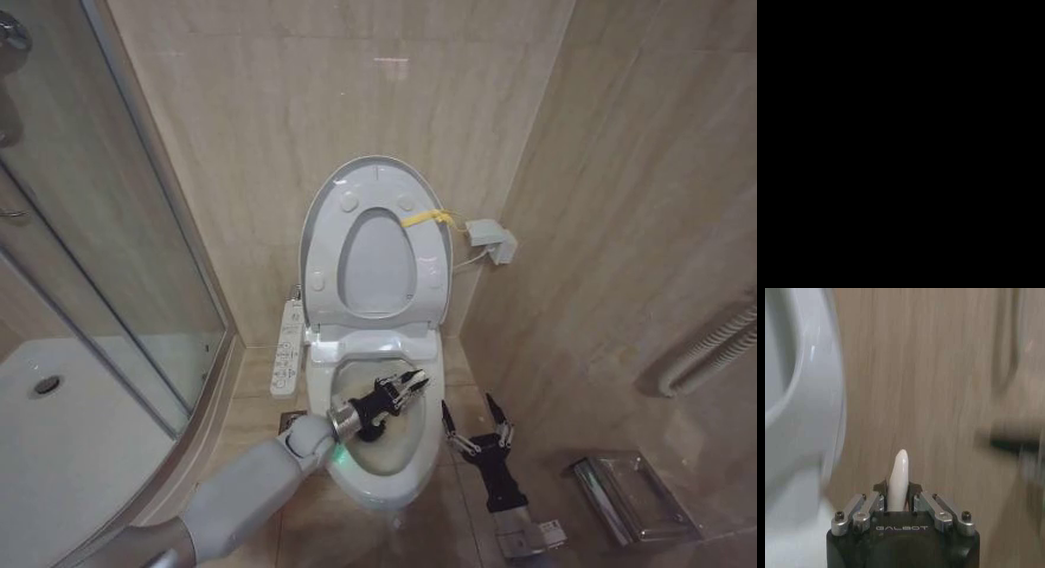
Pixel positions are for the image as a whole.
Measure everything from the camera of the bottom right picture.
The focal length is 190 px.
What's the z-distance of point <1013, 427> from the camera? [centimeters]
47.2
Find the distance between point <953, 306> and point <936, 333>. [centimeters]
6.7
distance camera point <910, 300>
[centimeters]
56.4
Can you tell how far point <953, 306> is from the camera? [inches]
20.6
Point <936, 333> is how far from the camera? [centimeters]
53.7
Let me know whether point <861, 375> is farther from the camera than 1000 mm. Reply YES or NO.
NO
